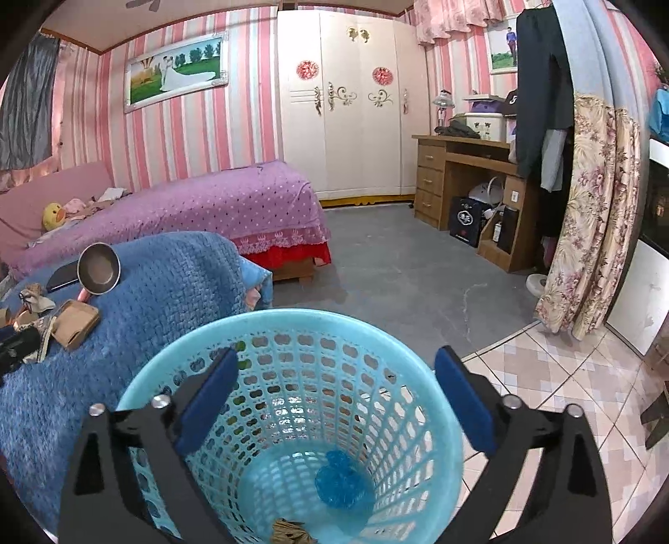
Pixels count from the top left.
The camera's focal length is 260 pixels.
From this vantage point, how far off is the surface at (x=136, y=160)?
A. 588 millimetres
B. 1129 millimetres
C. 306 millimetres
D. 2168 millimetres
D.
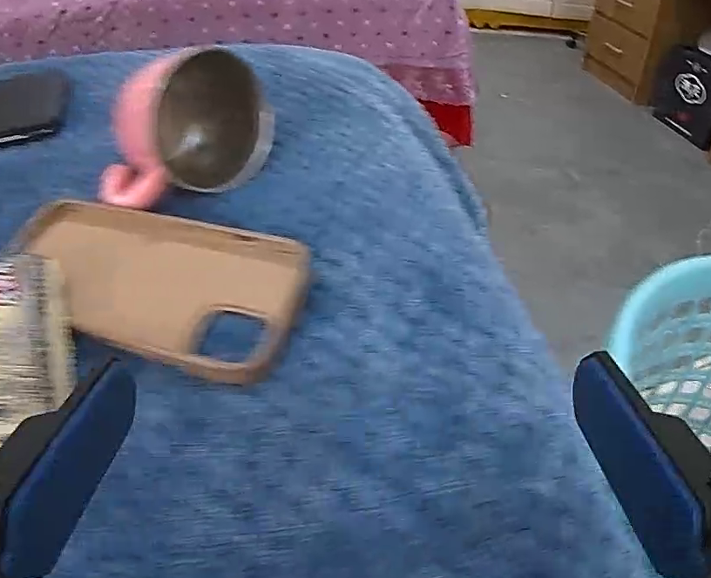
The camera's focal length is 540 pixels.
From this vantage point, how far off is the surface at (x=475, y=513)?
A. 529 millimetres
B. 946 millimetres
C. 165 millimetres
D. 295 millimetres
C.
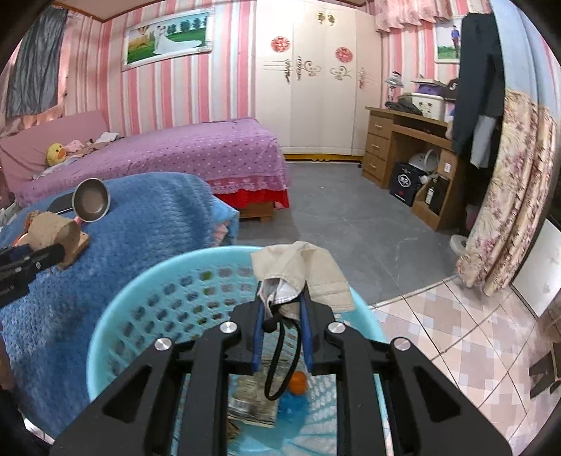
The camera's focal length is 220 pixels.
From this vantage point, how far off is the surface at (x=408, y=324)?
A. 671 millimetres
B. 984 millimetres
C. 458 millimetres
A.
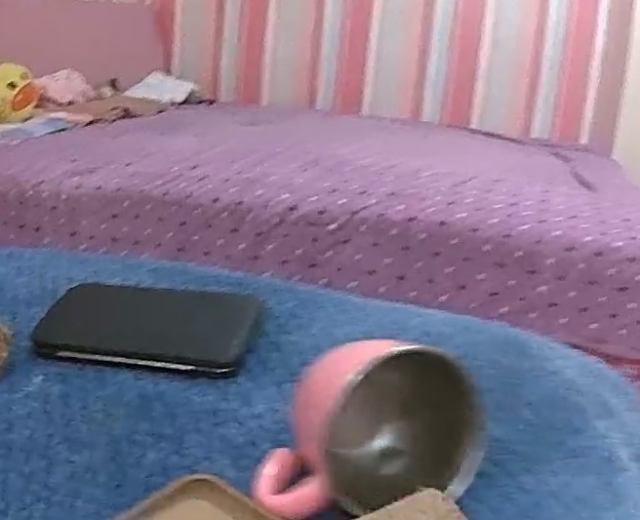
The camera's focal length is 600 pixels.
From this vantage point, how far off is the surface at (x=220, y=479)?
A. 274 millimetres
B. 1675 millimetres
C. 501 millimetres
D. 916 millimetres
A.
